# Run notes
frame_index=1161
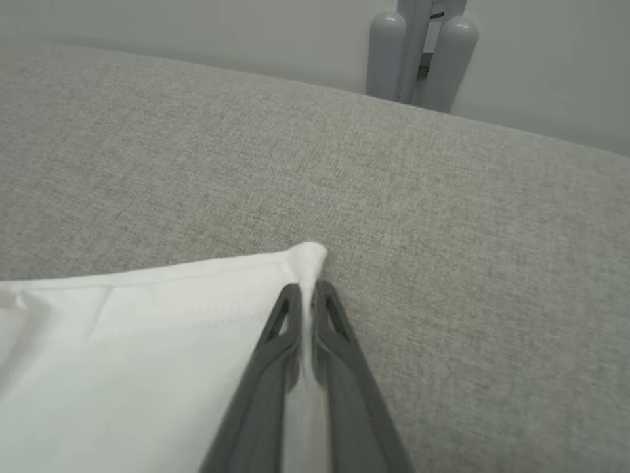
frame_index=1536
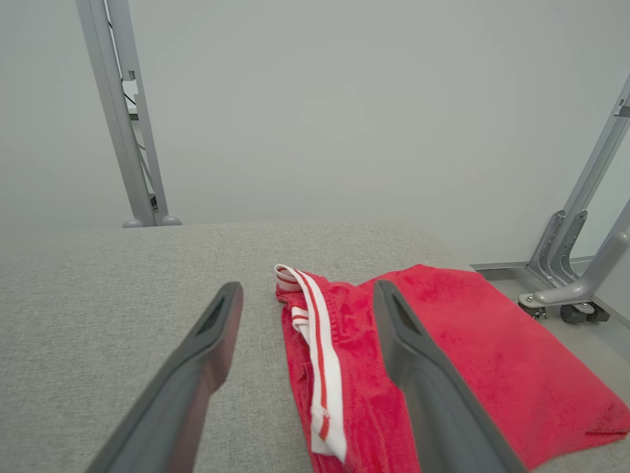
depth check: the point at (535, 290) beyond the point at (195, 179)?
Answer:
Yes.
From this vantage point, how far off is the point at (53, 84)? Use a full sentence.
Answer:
The point at (53, 84) has a depth from the camera of 51.2 cm.
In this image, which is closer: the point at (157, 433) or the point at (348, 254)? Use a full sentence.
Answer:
The nearer to the camera, of the point at (157, 433) and the point at (348, 254), is the point at (157, 433).
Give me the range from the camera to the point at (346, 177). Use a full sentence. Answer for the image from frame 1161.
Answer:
The point at (346, 177) sits 12.9 cm from the camera.
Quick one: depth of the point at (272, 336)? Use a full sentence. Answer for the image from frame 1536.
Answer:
As far as I can tell, the point at (272, 336) is 22.5 cm from the camera.
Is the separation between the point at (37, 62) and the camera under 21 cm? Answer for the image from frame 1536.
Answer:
No.
